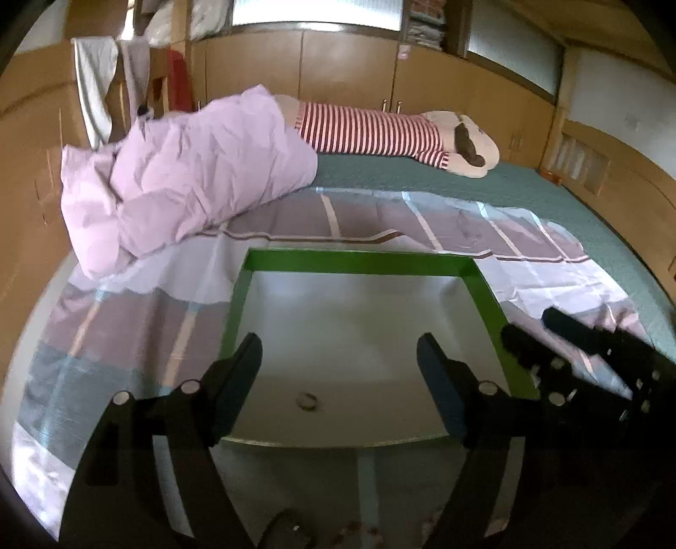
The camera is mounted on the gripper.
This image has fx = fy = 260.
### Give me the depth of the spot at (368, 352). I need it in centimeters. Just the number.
27.5

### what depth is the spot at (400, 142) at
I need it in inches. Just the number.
31.3

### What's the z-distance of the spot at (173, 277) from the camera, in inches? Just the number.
12.9

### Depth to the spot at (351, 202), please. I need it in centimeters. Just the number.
53.3

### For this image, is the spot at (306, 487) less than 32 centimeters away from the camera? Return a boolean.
True

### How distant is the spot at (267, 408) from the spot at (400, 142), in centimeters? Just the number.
85.5

